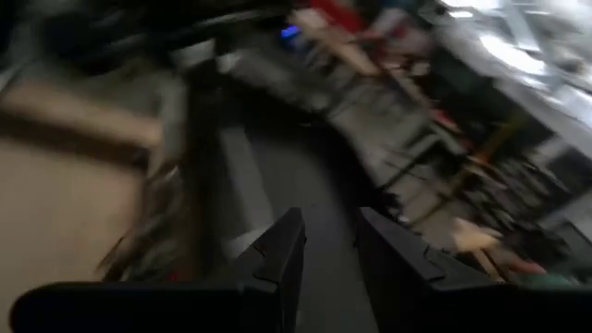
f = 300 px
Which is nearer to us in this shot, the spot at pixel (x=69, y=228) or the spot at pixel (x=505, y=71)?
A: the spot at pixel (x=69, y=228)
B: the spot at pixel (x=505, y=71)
A
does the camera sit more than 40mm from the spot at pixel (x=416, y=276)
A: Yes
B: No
A
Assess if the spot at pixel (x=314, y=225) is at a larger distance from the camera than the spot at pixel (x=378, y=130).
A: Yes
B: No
B
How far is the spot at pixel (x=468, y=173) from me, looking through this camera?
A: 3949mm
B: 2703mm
B
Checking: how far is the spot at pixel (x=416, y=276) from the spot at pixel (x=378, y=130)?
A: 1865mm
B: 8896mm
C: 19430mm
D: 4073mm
D
